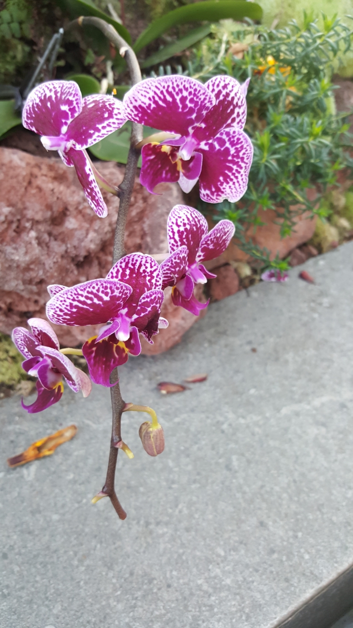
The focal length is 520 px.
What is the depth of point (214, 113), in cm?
30.5
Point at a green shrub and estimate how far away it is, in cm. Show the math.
Location: (282, 116)
Edge pixels: (278, 29), (282, 265)
Span in pixels = √((282 − 278)² + (265 − 29)²) = 236 px
Real span ≈ 28.5 cm
Distance from the camera = focal length × real span / span in pixels = 520 × 28.5 / 236 = 62.8 cm
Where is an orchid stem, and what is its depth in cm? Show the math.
Location: (118, 237)
Edge pixels: (118, 515), (122, 3)
Span in pixels = √((122 − 118)² + (515 − 3)²) = 512 px
Real span ≈ 31.3 cm
Distance from the camera = focal length × real span / span in pixels = 520 × 31.3 / 512 = 31.8 cm
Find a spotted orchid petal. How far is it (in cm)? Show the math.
Location: (169, 103)
Edge pixels: (124, 103), (213, 103)
Span in pixels = 213 − 124 = 89 px
Real span ≈ 5.1 cm
Distance from the camera = focal length × real span / span in pixels = 520 × 5.1 / 89 = 29.8 cm
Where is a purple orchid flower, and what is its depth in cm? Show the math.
Location: (73, 128)
Edge pixels: (51, 81), (106, 215)
Span in pixels = √((106 − 51)² + (215 − 81)²) = 145 px
Real span ≈ 8.3 cm
Distance from the camera = focal length × real span / span in pixels = 520 × 8.3 / 145 = 29.8 cm
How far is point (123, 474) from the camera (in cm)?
50.2
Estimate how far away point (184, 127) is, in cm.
30.9
